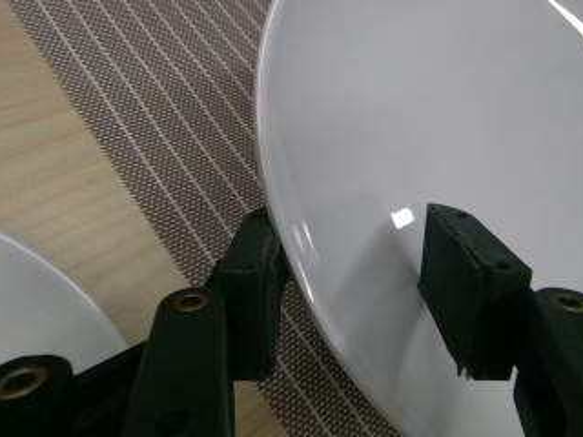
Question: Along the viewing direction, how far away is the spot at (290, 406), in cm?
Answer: 14.3 cm

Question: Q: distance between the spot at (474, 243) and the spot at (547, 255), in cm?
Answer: 6.5 cm

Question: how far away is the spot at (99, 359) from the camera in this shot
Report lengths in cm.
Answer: 11.6 cm

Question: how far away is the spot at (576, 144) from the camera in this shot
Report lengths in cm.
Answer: 14.5 cm

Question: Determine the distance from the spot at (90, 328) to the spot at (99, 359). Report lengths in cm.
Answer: 0.9 cm

